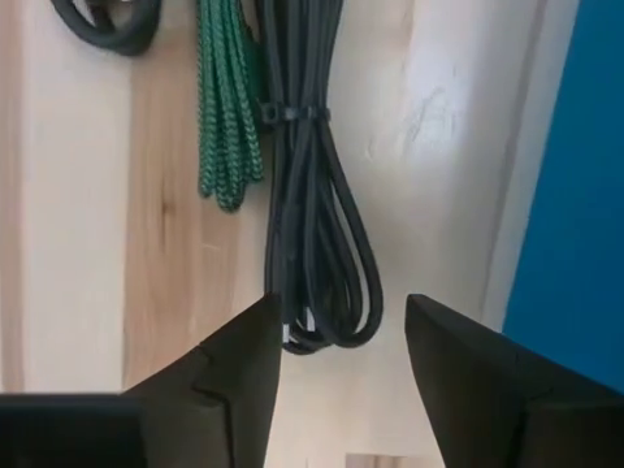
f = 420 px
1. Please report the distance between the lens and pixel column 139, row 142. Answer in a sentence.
Pixel column 139, row 142 appears at a camera distance of 5.7 in.
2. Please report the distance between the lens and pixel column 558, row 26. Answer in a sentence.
Pixel column 558, row 26 appears at a camera distance of 5.7 in.
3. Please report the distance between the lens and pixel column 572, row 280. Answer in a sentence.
Pixel column 572, row 280 appears at a camera distance of 5.0 in.
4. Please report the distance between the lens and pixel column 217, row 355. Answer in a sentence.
Pixel column 217, row 355 appears at a camera distance of 2.8 in.
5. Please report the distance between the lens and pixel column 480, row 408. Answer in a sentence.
Pixel column 480, row 408 appears at a camera distance of 2.8 in.
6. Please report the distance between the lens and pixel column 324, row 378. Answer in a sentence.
Pixel column 324, row 378 appears at a camera distance of 6.5 in.
